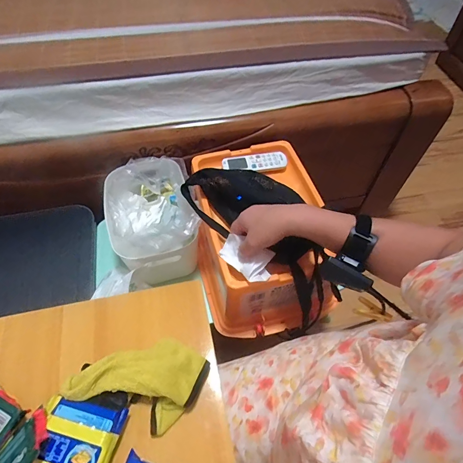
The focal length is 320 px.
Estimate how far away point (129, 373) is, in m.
0.397
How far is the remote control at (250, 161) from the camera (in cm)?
72.3
